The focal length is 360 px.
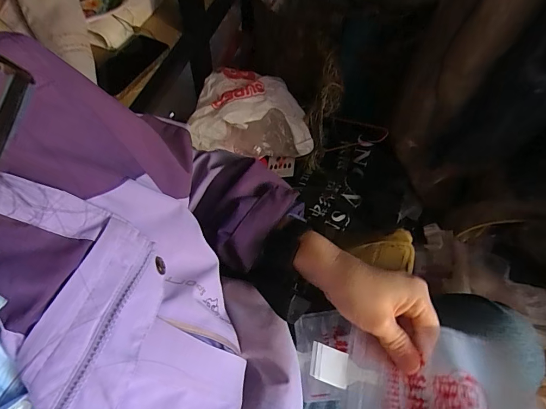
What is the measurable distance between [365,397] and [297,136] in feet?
1.839

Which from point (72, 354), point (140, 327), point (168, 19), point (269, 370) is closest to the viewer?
point (72, 354)

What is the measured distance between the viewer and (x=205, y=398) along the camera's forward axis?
271mm

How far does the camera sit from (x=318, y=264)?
0.328 m

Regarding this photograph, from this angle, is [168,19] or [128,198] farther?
[168,19]

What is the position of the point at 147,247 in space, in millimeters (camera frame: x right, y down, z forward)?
(-88, 30, 250)

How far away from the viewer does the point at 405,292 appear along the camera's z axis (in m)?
0.308

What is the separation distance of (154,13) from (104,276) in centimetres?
65.5

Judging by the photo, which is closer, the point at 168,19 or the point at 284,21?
the point at 168,19

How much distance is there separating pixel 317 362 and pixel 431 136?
58.3 cm

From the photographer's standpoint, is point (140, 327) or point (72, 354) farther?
point (140, 327)

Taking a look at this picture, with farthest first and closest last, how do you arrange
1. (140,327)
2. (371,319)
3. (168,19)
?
1. (168,19)
2. (371,319)
3. (140,327)

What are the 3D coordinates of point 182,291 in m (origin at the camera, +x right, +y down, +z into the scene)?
(-0.069, 0.066, 0.271)

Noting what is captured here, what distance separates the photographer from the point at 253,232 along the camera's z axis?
1.183 feet

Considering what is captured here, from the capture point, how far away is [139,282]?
243mm

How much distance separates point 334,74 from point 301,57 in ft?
0.539

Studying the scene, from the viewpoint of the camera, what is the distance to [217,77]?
2.371 ft

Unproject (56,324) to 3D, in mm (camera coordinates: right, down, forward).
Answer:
(-123, 68, 201)

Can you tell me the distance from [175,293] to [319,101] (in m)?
0.605

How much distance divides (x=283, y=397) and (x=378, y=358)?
101mm

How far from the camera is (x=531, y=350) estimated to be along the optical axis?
15.32 inches

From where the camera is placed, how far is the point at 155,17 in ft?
2.320

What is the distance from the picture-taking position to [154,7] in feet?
2.334
